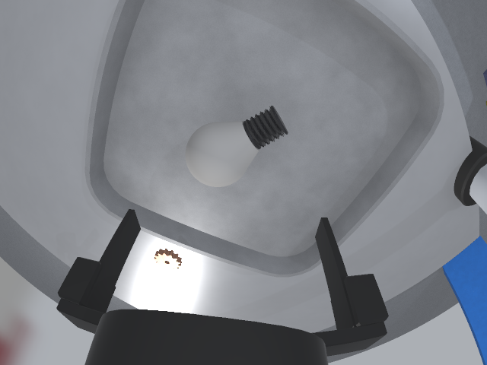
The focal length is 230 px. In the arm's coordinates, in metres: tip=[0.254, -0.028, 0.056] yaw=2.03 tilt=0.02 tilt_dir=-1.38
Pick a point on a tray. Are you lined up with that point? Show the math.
Tray: pixel (237, 70)
Going straight down, the gripper lands at: (233, 174)
Offset right in the picture ~ -0.002 m
Offset up in the picture ~ 0.071 m
Picture right, in the arm's axes = (cos(yaw), sin(yaw)) = (cos(2.03), sin(2.03)) = (-0.443, 0.896)
Picture up, in the arm's axes = (-sin(yaw), cos(yaw)) = (-0.896, -0.443)
Move = offset right * picture right + offset up * picture up = -0.002 * (-0.443, 0.896) + 0.071 * (-0.896, -0.443) = (-0.063, -0.033) m
New position = tip + move = (0.254, -0.028) + (-0.063, -0.033) = (0.191, -0.061) m
Distance to move = sqrt((-0.063)**2 + (-0.033)**2) = 0.071 m
Lined up (within 0.02 m)? 0.071 >= 0.02, so no
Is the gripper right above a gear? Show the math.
Gear: pixel (167, 259)
Going straight down, the gripper lands at: (233, 174)
Offset right in the picture ~ -0.097 m
Offset up in the picture ~ -0.169 m
Picture right, in the arm's axes = (cos(yaw), sin(yaw)) = (cos(2.03), sin(2.03)) = (-0.443, 0.896)
Picture up, in the arm's axes = (-sin(yaw), cos(yaw)) = (-0.896, -0.443)
Move = offset right * picture right + offset up * picture up = -0.097 * (-0.443, 0.896) + (-0.169) * (-0.896, -0.443) = (0.194, -0.012) m
New position = tip + move = (0.254, -0.028) + (0.194, -0.012) = (0.448, -0.040) m
Distance to move = sqrt(0.194**2 + (-0.012)**2) = 0.194 m
Lined up (within 0.02 m)? 0.194 >= 0.02, so no
